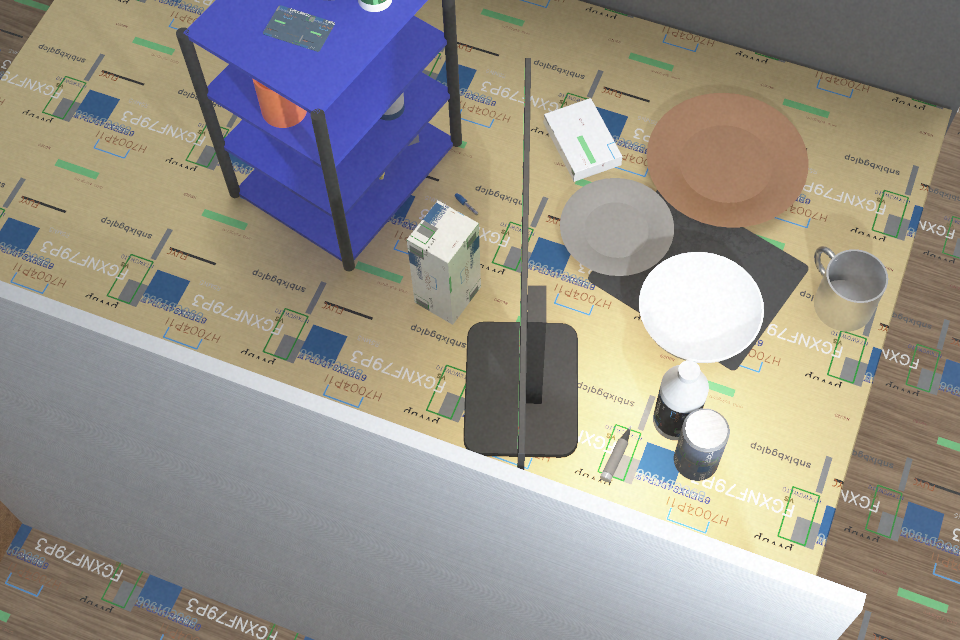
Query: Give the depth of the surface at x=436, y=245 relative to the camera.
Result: 1.97 m
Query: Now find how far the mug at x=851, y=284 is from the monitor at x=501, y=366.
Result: 0.57 m
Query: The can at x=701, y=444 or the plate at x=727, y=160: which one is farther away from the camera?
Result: The plate
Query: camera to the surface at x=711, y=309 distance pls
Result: 2.13 m
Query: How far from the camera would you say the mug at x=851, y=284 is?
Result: 2.15 m
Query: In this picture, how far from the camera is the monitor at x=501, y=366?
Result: 2.09 m
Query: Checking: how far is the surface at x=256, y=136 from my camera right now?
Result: 2.13 m
